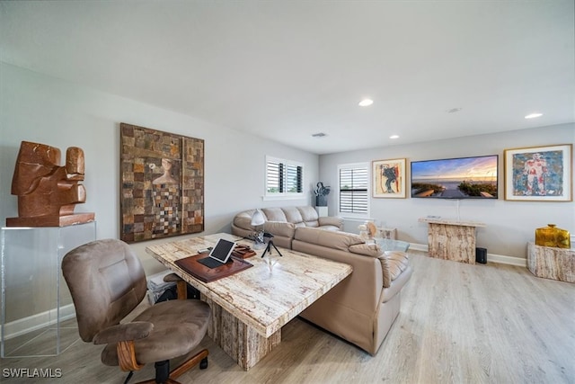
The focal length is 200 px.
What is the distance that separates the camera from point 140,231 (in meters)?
2.55

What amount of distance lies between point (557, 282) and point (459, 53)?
3.75m

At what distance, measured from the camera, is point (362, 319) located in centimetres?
163

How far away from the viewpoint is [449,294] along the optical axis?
262cm

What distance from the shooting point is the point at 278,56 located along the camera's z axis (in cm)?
168

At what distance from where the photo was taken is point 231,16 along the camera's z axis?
4.29 feet

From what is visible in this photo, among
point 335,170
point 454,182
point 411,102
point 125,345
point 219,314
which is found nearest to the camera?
point 125,345

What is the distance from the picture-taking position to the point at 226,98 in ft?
8.02

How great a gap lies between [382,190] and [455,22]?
408 cm

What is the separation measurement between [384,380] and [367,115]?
2.97 metres

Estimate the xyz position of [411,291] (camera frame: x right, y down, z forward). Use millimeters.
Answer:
(1688, 1353, 2701)

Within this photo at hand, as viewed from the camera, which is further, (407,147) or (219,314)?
(407,147)

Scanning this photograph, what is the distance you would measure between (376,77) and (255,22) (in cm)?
126

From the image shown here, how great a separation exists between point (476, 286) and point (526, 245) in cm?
179

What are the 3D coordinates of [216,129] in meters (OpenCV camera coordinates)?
(-1.22, -1.08, 3.41)

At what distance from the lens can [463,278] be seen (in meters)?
3.10

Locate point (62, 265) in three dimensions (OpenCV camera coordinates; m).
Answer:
(-1.18, 0.39, 1.04)

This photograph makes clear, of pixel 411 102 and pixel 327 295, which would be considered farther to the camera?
pixel 411 102

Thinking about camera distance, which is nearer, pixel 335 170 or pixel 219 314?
pixel 219 314

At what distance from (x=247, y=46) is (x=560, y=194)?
5.31 m

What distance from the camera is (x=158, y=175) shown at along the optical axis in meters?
2.69

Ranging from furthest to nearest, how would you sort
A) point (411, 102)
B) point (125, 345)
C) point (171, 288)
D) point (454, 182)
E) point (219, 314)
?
point (454, 182) > point (411, 102) > point (171, 288) > point (219, 314) > point (125, 345)

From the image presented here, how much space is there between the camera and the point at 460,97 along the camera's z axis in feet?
7.80
